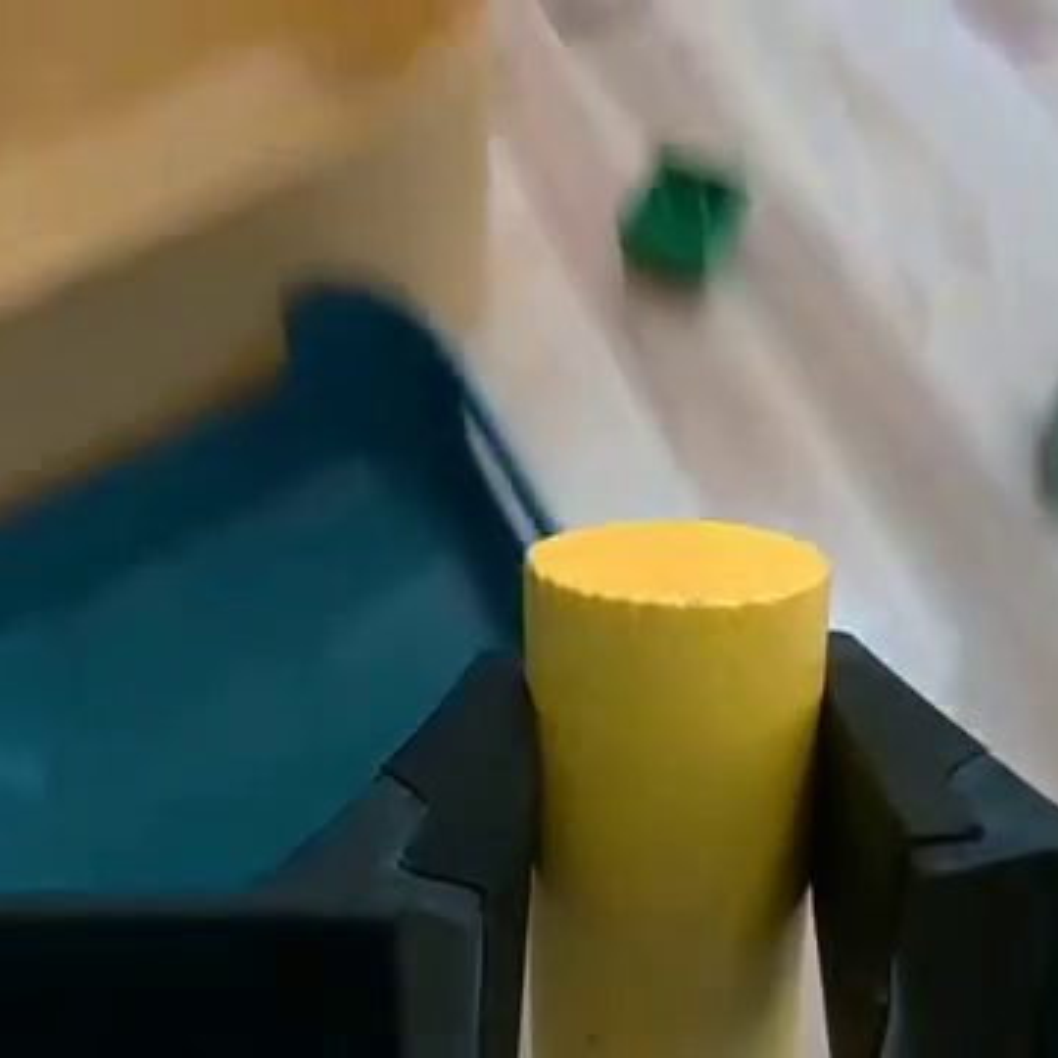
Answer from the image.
1. Which half of the photo should I crop off to remove the part of the teal tray seen at column 83, row 709, right or left?
left
2. Is it true that the part of the teal tray seen at column 83, row 709 is anywhere but the left half of the image?
no
